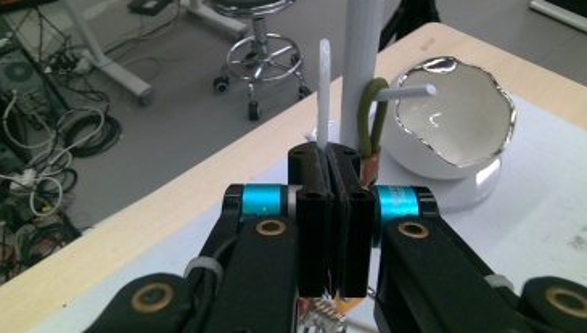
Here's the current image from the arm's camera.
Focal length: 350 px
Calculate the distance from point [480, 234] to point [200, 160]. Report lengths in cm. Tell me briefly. Somewhere around 108.1 centimetres.
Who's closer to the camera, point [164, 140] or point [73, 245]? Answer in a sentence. It looks like point [73, 245] is nearer.
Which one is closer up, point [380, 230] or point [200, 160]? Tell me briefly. Should be point [380, 230].
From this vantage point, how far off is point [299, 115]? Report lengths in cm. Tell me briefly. 51.8 centimetres.
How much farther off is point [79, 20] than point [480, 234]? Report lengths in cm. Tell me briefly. Looks like 106.5 centimetres.
